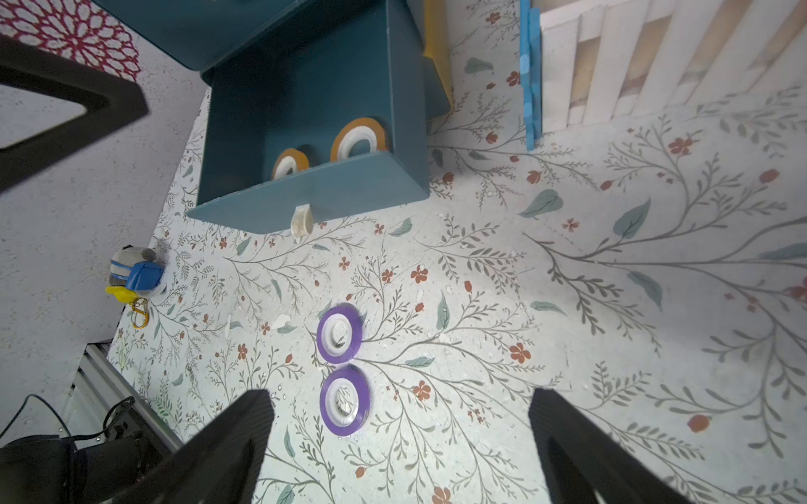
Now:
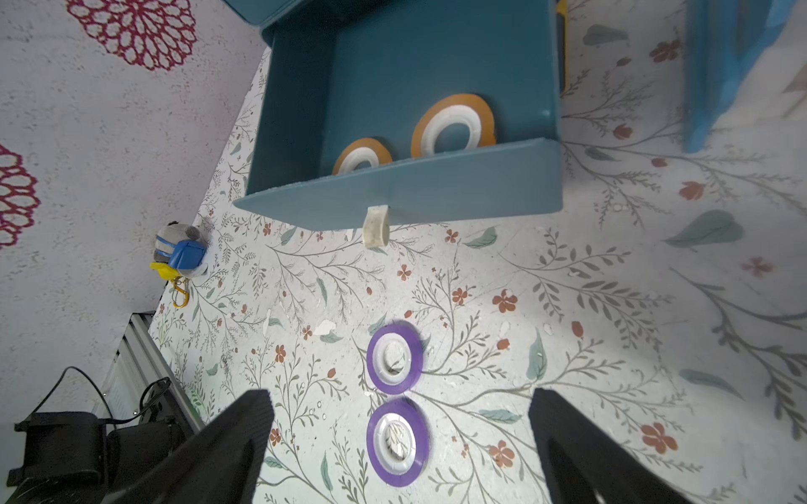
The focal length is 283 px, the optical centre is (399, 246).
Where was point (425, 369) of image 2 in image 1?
[364, 339]
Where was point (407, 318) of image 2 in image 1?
[348, 300]
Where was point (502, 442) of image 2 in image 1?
[422, 382]
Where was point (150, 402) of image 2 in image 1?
[114, 423]
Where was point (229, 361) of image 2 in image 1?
[194, 368]
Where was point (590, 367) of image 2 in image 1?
[477, 312]
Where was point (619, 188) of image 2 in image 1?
[490, 179]
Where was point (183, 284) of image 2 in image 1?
[141, 306]
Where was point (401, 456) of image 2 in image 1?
[348, 412]
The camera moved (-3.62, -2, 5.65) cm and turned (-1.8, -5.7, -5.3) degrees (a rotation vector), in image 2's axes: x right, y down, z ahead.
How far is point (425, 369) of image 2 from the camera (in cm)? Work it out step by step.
Match in image 1: (364, 339)
Lens distortion: small, but non-square pixels can throw off triangulation
Depth ≈ 23.6 cm
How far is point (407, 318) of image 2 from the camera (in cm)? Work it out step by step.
Match in image 1: (348, 300)
Lens distortion: small
Corrected for the turn = (348, 300) rotated by (1.8, 5.7, 5.3) degrees = (373, 287)
Shift in x = 373 - 407 = -34 px
Pixels from centre = 373 - 399 = -26 px
Depth = (focal length · move right - pixels from centre · move ahead) / shift = (283 · (-3.62) - (-26) · 5.65) / (-34) = (-1024.46 - (-146.9)) / (-34) = -877.56 / (-34) = 25.8 cm
